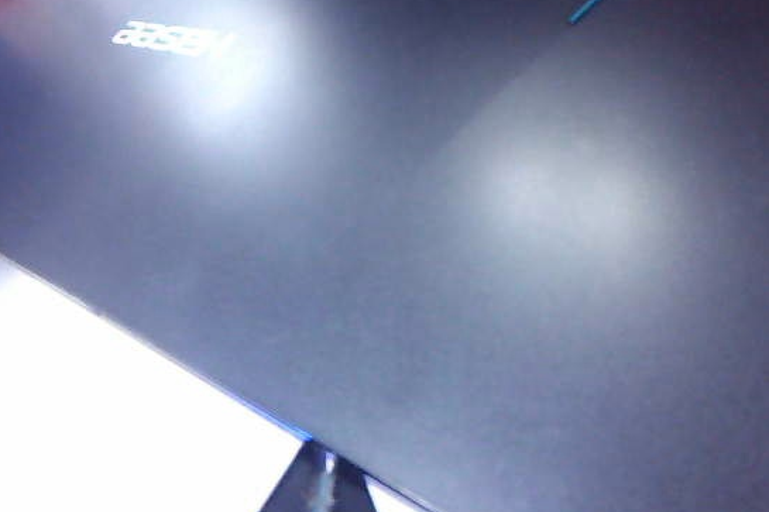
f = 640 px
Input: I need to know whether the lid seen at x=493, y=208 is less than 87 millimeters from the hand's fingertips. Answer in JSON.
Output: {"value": true}
